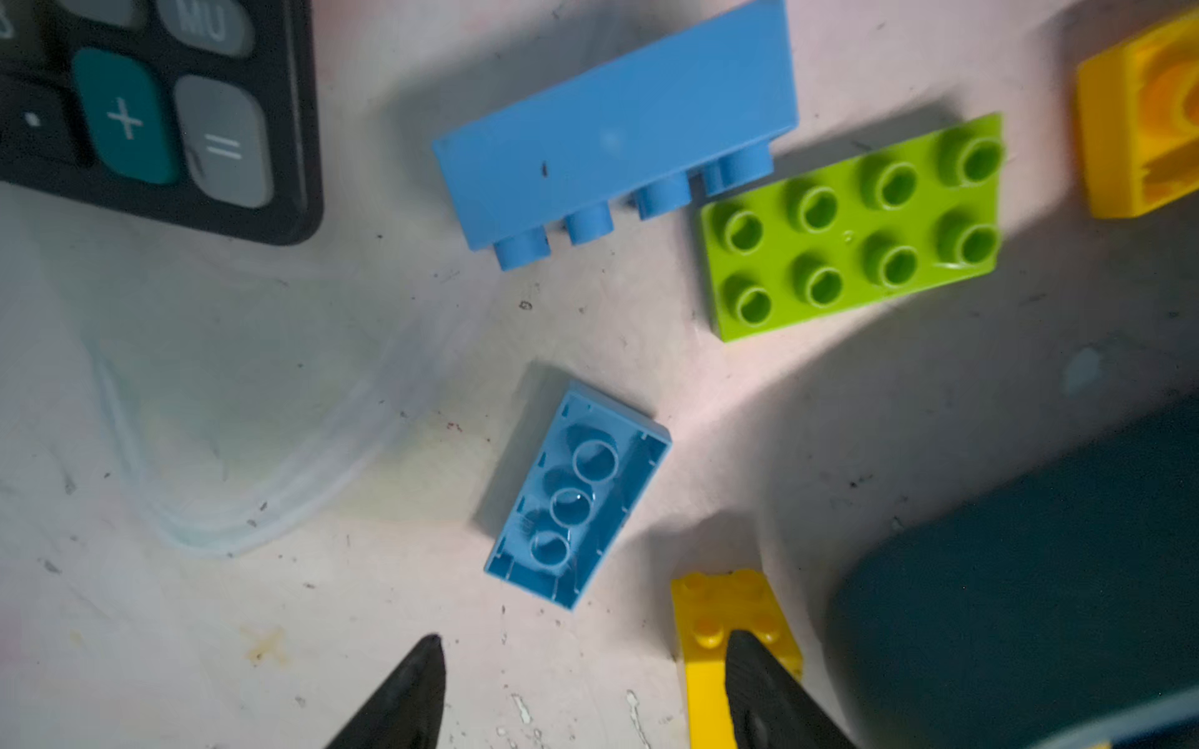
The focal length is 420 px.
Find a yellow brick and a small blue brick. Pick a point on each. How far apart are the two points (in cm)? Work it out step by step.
Yellow brick: at (712, 616), depth ≈ 12.7 cm
Small blue brick: at (576, 497), depth ≈ 12.9 cm
Gap across the image ≈ 5.3 cm
Depth gap = 12.9 − 12.7 = 0.2 cm
Total distance = √(gap across the image² + depth gap²) = √(5.3² + 0.2²) = 5.3 cm
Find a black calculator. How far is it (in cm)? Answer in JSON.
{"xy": [161, 115], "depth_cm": 8.8}
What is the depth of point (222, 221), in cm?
9.9
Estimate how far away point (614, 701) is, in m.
0.169
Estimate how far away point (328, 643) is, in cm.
16.5
